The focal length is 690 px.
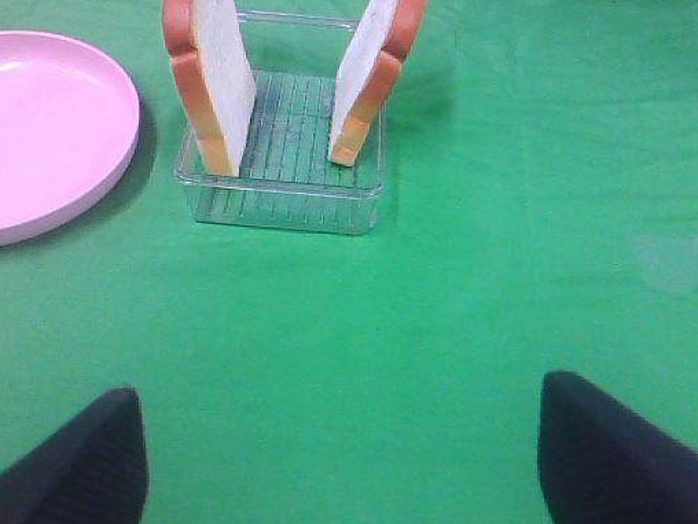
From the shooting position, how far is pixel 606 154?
0.54 m

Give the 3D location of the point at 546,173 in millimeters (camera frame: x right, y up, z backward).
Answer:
(147, 66, -517)

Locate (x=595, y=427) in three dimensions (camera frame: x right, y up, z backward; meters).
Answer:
(0.035, -0.023, -0.100)

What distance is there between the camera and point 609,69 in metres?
0.61

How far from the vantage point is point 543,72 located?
0.60m

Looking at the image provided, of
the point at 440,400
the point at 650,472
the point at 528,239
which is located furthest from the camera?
the point at 528,239

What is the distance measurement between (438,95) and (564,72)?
4.70 inches

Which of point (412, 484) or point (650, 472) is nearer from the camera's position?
point (650, 472)

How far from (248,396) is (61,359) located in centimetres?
10.9

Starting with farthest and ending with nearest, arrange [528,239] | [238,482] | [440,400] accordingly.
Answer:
1. [528,239]
2. [440,400]
3. [238,482]

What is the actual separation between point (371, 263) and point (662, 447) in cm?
35.9

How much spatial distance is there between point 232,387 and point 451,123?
28.2cm

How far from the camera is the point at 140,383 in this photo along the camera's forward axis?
38.6 centimetres

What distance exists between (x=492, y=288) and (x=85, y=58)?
350mm

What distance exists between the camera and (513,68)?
23.58 inches

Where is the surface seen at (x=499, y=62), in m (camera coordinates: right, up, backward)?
(0.131, 0.174, -0.602)

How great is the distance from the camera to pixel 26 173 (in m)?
0.47

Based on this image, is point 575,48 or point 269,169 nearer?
point 269,169

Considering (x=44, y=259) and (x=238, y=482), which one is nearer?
(x=238, y=482)

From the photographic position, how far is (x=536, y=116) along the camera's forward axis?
56.0cm

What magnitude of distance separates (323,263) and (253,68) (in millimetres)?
215

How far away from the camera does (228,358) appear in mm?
399

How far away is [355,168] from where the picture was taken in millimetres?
504
